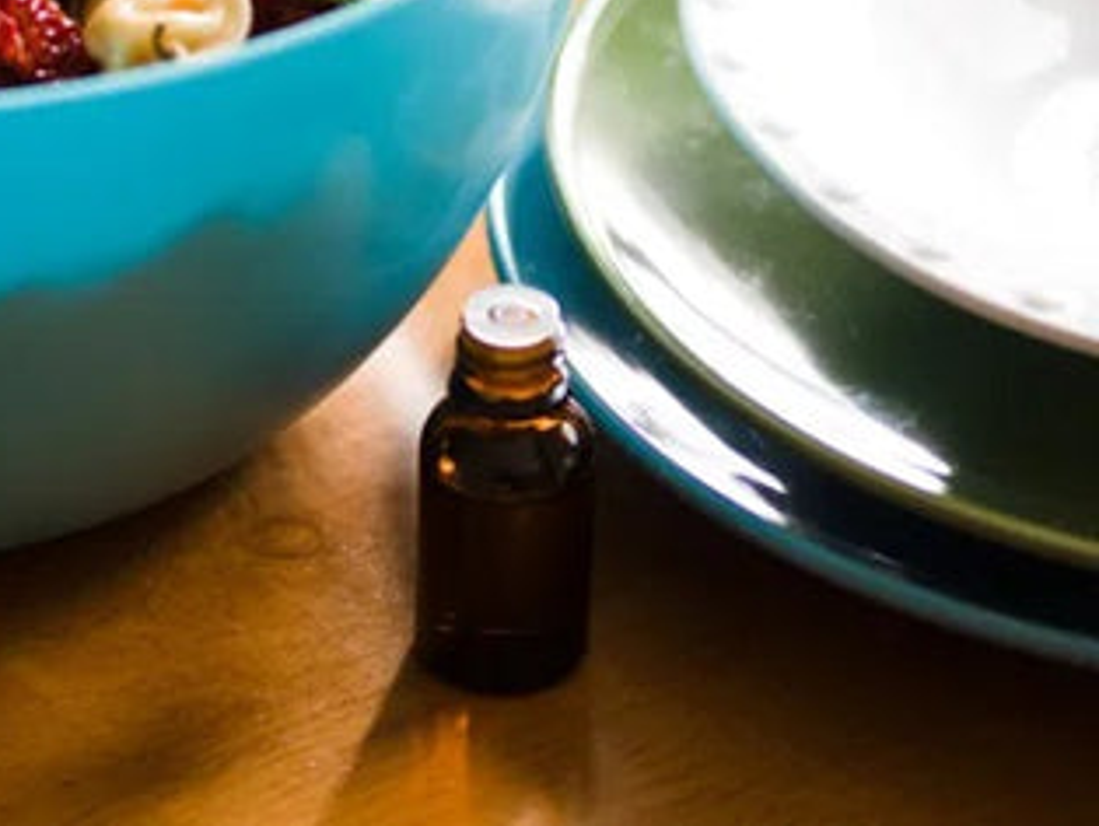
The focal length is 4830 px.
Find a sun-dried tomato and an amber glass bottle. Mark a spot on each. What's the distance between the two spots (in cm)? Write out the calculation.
Sun-dried tomato: pixel (5, 26), depth: about 82.5 cm
Amber glass bottle: pixel (505, 505), depth: about 81.8 cm
Offset across the image: about 11.7 cm
Depth offset = 82.5 - 81.8 = 0.7 cm
Total distance = sqrt(offset across the image^2 + depth offset^2) = sqrt(11.7^2 + 0.7^2) = 11.7 cm
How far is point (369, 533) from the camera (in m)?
0.871
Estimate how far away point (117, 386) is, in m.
0.805
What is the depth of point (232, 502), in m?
0.878
